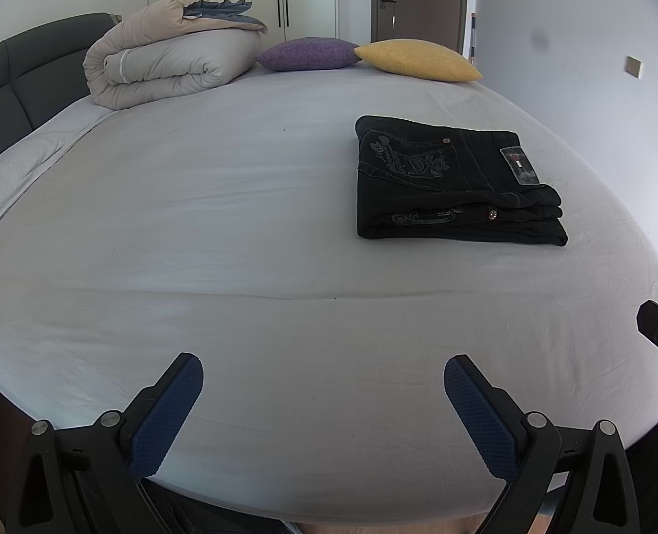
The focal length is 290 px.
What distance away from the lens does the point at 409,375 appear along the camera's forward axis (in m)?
0.217

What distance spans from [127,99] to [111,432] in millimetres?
1378

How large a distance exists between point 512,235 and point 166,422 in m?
0.373

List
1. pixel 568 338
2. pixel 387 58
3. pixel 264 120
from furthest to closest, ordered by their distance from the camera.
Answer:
pixel 387 58, pixel 264 120, pixel 568 338

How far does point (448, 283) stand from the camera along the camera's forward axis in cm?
28.0

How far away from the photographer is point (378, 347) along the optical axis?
0.770ft

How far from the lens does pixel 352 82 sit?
2.700 feet

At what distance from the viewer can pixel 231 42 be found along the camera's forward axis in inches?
34.56

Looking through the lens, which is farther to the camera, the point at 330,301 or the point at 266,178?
the point at 266,178

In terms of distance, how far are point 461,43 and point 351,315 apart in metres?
3.786

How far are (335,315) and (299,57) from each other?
1.136 metres

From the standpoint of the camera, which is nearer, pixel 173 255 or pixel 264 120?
pixel 173 255

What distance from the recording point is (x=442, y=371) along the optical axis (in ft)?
0.714

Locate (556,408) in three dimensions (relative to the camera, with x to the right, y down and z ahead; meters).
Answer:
(0.204, 0.123, 0.183)

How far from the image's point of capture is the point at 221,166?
0.452 metres

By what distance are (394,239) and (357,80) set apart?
791mm

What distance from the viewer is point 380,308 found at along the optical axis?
26.2cm

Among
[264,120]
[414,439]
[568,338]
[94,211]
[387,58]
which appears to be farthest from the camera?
[387,58]

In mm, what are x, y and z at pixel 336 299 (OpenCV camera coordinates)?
(7, 29, 269)

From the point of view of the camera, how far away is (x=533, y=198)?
31.7 centimetres

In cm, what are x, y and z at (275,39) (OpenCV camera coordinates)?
(-52.4, -232.1, 233.3)

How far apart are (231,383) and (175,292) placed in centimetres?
12.0

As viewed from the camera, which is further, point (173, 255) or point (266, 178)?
point (266, 178)
